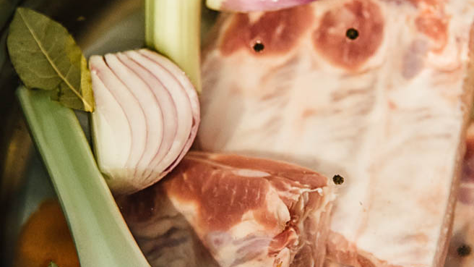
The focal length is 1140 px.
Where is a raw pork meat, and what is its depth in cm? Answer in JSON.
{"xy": [360, 106], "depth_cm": 49.7}
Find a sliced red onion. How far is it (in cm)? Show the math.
Location: (140, 117)
Edges: (139, 190), (142, 50)
Size in pixels = sqrt((142 - 139)^2 + (190 - 50)^2) = 140 px
Physical size ≈ 6.1 cm
Depth = focal length * physical size / size in pixels = 1140 * 6.1 / 140 = 49.7 cm
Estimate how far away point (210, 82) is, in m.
0.51
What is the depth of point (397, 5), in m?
0.51
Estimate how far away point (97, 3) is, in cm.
54.1
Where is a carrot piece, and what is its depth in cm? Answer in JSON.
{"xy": [39, 255], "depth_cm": 48.5}
